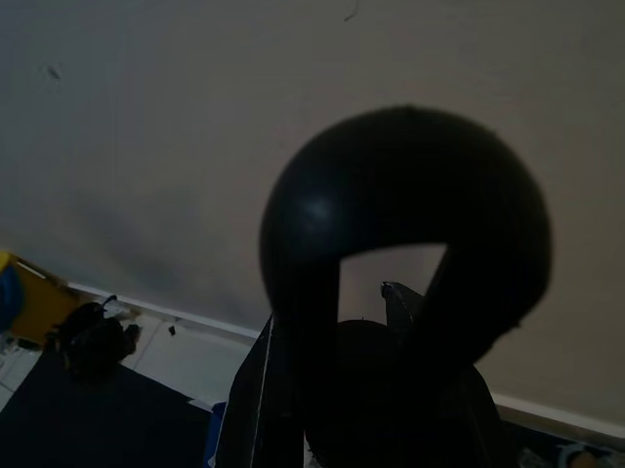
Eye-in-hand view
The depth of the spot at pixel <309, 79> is 0.264m.
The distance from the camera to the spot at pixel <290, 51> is 0.254m.
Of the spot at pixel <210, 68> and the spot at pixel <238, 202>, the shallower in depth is the spot at pixel <210, 68>.
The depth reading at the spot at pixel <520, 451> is 0.553m.
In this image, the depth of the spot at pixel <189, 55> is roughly 0.290m.
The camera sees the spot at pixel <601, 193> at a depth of 0.241m.
